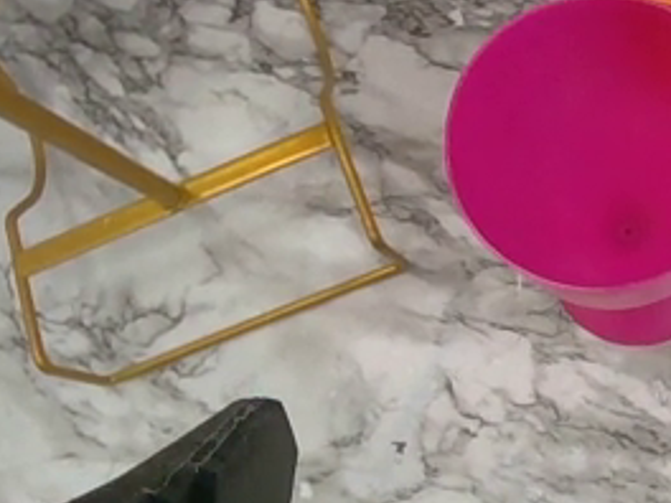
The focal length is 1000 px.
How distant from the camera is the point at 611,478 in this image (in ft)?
1.302

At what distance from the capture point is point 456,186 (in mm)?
270

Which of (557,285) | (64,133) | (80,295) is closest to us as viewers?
(557,285)

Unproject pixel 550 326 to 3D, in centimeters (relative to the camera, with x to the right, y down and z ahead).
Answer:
(9.1, 3.2, 41.8)

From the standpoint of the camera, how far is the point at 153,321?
48.5cm

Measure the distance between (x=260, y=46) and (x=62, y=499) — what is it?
9.04 inches

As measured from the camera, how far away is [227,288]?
1.557ft

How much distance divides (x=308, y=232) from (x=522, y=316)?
0.350 ft

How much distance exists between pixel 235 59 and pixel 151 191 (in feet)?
0.355

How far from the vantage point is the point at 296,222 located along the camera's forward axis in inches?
18.47

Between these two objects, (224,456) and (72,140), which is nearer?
(224,456)

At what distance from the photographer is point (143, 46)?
1.690ft

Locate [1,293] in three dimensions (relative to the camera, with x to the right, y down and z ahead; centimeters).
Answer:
(-15.8, 2.1, 51.7)

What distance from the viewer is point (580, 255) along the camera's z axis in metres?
0.349

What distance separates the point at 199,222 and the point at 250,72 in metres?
0.075

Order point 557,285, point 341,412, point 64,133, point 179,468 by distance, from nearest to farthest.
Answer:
point 179,468, point 557,285, point 64,133, point 341,412

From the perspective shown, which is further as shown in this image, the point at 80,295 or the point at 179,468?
the point at 80,295

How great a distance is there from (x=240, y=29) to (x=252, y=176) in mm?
105

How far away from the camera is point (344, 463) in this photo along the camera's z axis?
0.439 m

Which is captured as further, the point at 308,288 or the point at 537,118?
the point at 308,288

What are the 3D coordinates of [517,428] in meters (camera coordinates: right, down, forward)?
(0.076, 0.075, 0.415)

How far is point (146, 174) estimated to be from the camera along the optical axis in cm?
40.7

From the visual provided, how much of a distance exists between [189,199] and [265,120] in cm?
7.0
